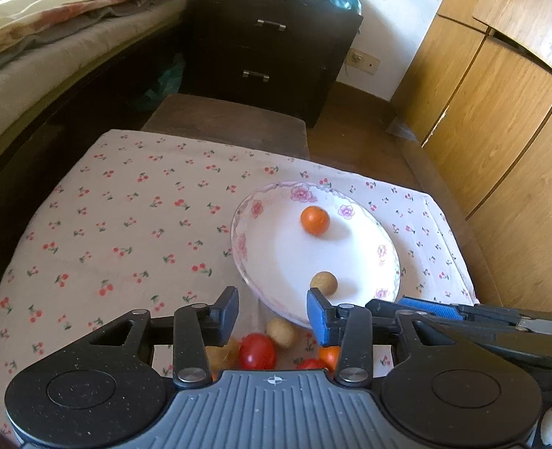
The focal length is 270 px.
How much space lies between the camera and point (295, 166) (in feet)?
1.27

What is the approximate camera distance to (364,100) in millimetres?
1230

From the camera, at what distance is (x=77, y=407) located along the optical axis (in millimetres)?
38

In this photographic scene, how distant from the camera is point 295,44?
0.75 meters

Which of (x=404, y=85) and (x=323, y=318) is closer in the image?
(x=323, y=318)

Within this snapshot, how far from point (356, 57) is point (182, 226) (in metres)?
1.23

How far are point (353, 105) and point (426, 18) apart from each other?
0.61 meters

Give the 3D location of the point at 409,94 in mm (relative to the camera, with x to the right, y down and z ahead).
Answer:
(620, -609, 1083)

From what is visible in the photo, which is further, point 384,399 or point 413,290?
point 413,290

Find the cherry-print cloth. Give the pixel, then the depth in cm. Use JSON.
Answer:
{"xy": [129, 239], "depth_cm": 24.3}

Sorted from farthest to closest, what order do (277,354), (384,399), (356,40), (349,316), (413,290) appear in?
(356,40)
(413,290)
(277,354)
(349,316)
(384,399)

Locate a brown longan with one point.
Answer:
[324,283]

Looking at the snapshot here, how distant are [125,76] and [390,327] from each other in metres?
0.58

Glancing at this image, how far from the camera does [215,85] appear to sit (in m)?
0.85

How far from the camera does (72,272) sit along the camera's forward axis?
198 mm

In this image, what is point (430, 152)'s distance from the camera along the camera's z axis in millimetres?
946

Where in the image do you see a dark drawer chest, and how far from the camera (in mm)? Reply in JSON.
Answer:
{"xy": [272, 52], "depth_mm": 774}

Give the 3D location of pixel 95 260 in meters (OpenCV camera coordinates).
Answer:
(-0.167, 0.032, 0.215)

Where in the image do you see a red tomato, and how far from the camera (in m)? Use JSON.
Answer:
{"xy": [258, 351], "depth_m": 0.191}

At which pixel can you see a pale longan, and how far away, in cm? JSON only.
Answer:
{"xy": [282, 333], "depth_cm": 20.9}

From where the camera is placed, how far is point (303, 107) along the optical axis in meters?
0.93

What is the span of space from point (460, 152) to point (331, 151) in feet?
1.55

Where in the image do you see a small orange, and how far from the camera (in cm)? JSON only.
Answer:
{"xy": [315, 220], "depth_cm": 29.6}
